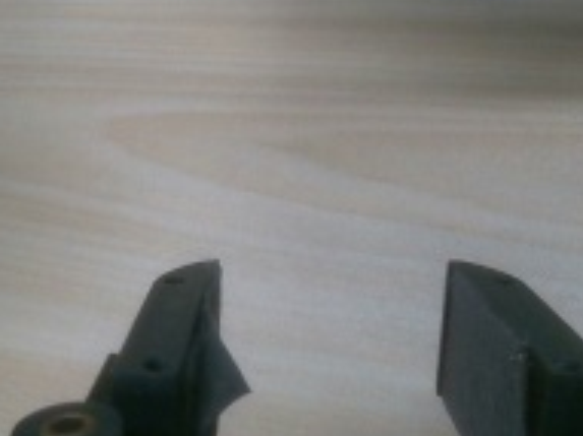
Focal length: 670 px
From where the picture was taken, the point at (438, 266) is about 0.151m away.
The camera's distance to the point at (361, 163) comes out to 0.164m.
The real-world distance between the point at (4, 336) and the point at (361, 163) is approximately 0.100m.
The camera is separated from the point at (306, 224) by 0.161m.
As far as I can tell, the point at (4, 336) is 0.165m from the camera.
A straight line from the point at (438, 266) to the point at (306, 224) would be 0.033m long.
